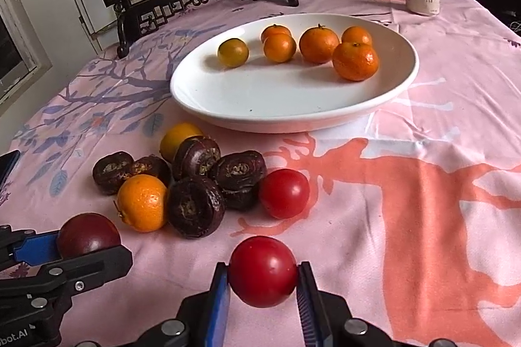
How far is the white plate near 262,95 located from the red tomato near 262,268? Answer in centimetres. Tell me briefly.
The distance is about 21.2 centimetres.
will need to grip the red tomato near 262,268, how wide is it
Answer in centimetres. Tell me briefly.
The red tomato near 262,268: about 2.6 centimetres.
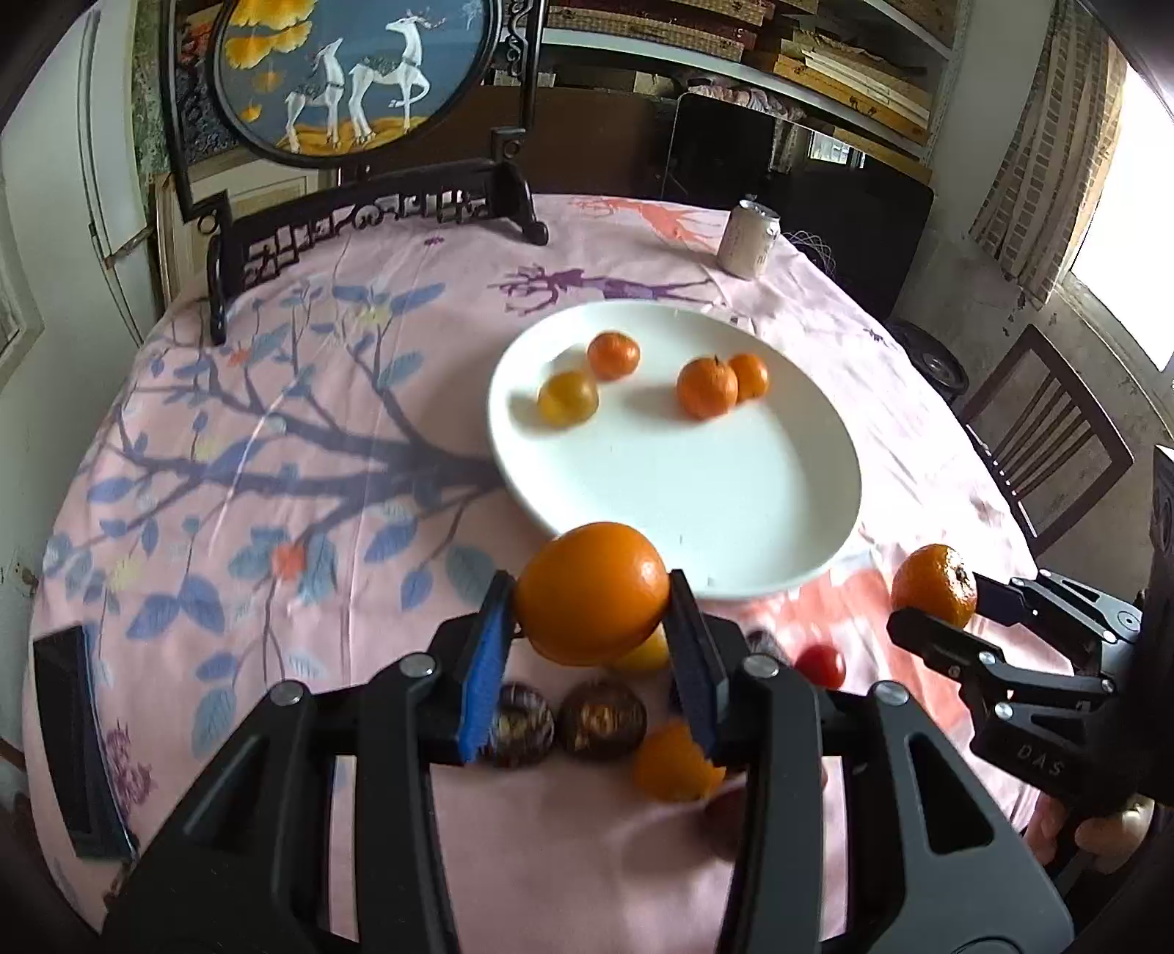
How far is the orange near 593,594 located from the white plate near 748,498? Answer in centimetres. Tell me briefly.
The distance is about 20.6 centimetres.
will need to grip the orange near 593,594, how wide is it
Answer in centimetres. Tell me briefly.
The orange near 593,594: about 3.9 centimetres.
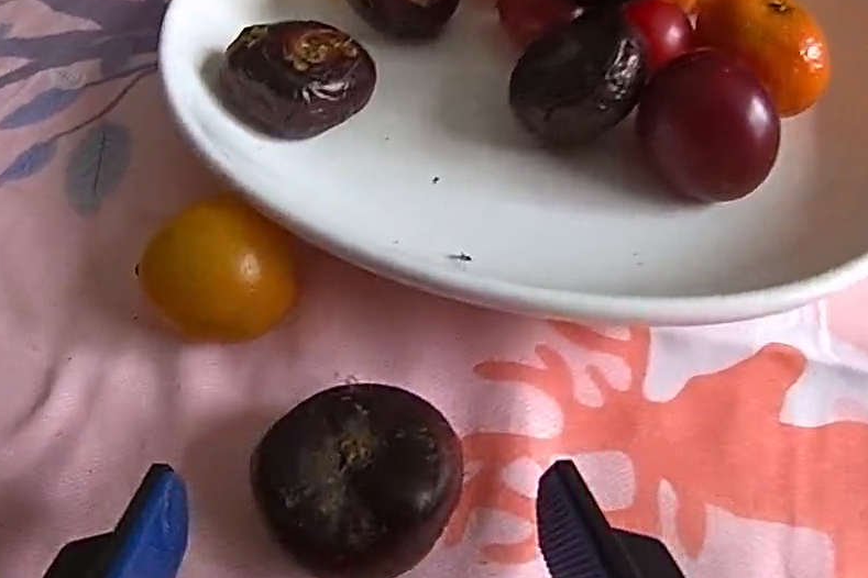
How far is the dark round fruit near 361,470 located from the white plate near 434,192? Answer in centimetres. Tell me briefly.
The distance is about 8.3 centimetres.
will need to grip the dark round fruit near 361,470, how wide is it
Answer in centimetres. Tell me briefly.
The dark round fruit near 361,470: about 4.0 centimetres.
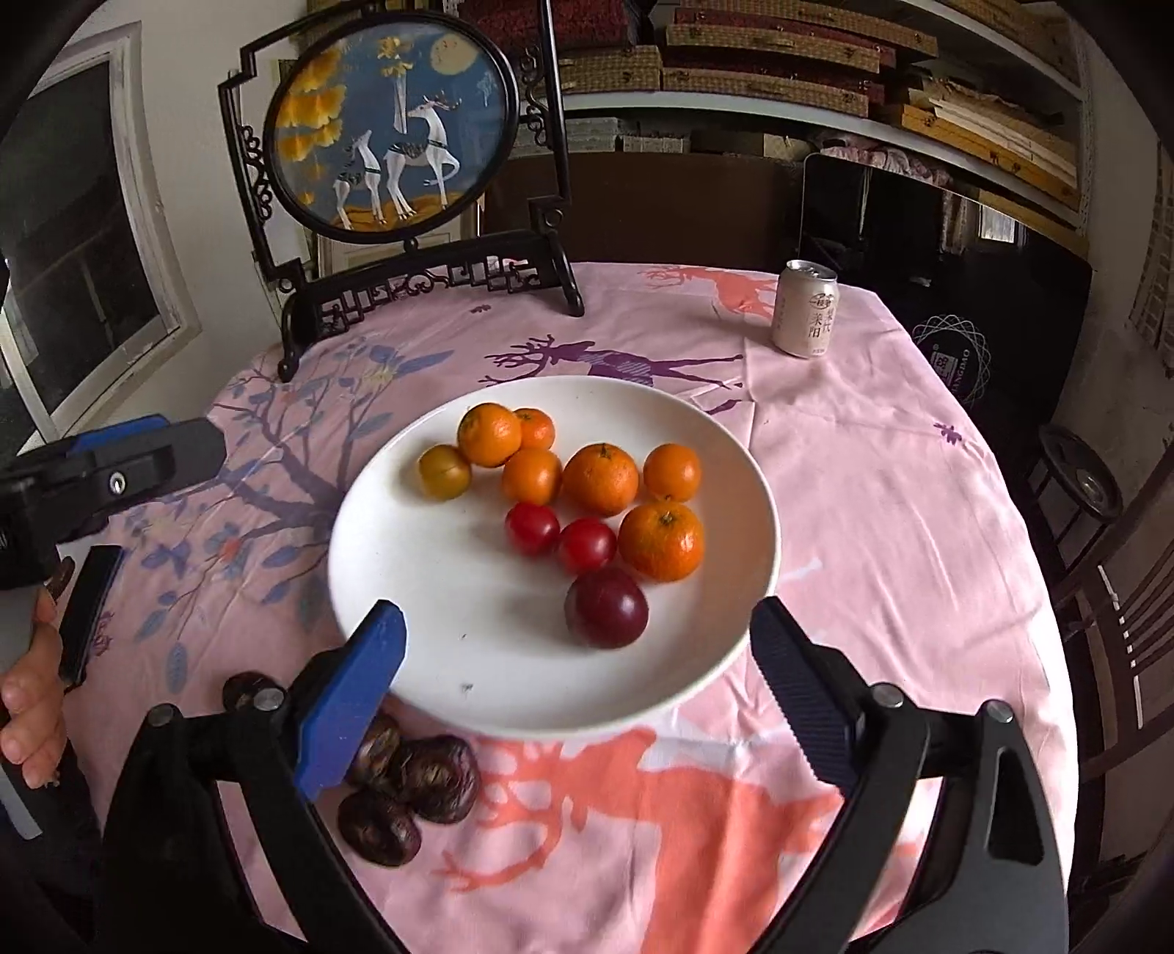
How far is the drink can near 805,303 located from the dark carved frame stand near 523,260? Answer in centimetres. Tell me briefly.
The distance is about 35.1 centimetres.
